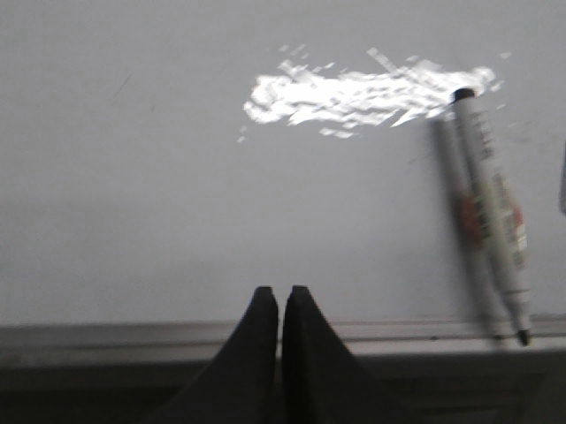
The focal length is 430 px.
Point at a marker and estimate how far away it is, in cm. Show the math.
Pixel: (500, 218)
Edge pixels: (472, 90), (525, 345)
Apparent span = √((525 − 472)² + (345 − 90)²) = 260 px
Real span ≈ 12.8 cm
Distance = focal length × real span ÷ apparent span = 430 × 12.8 ÷ 260 = 21.2 cm
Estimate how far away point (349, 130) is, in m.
0.238
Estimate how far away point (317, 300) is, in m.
0.218
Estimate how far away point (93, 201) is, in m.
0.218
